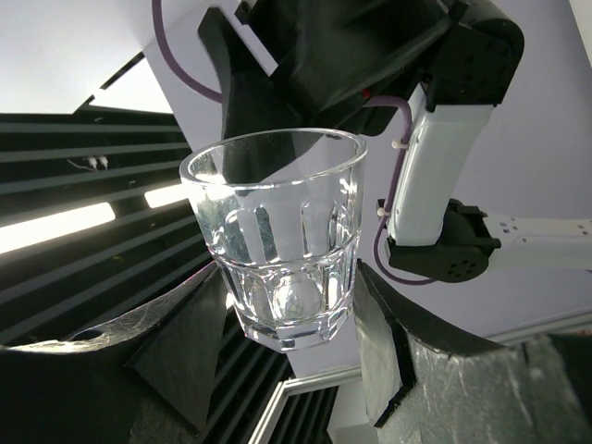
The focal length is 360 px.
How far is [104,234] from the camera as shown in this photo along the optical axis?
2.195 meters

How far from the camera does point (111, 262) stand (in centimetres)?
222.7

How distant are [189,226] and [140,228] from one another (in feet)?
1.717

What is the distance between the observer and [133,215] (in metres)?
2.346

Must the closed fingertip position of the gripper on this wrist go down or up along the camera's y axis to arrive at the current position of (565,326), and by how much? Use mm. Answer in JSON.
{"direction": "down", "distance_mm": 225}

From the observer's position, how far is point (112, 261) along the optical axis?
2.236 metres

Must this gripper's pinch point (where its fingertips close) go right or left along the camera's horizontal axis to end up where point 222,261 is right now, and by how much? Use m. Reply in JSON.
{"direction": "left", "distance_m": 0.022}

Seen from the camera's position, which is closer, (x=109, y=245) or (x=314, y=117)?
(x=314, y=117)

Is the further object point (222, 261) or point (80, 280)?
point (80, 280)

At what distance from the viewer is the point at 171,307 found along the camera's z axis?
99mm

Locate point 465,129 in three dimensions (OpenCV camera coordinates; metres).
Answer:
(0.138, -0.077, 0.306)

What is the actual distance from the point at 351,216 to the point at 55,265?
221.7 centimetres

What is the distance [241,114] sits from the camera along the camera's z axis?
0.626ft

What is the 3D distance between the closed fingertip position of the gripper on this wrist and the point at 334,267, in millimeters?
28

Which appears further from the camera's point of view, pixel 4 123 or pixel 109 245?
pixel 109 245

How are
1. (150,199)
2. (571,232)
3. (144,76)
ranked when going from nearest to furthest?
(571,232), (144,76), (150,199)

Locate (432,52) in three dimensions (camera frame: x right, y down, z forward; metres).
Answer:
(0.091, -0.118, 0.253)

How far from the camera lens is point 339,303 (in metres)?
0.135

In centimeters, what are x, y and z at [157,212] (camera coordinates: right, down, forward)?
(-104.4, -5.7, 259.8)

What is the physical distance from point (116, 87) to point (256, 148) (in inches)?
46.68

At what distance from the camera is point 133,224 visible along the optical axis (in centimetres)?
244.4

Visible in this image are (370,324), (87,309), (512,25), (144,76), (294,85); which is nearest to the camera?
(370,324)

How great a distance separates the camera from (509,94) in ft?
2.430

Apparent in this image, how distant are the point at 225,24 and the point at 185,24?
80.4 centimetres

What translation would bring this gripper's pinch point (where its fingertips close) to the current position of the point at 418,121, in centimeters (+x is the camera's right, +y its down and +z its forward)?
(10.4, -10.3, 16.1)

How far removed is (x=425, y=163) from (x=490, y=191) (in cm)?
55.5

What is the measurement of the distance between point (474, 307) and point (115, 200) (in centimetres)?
209.4
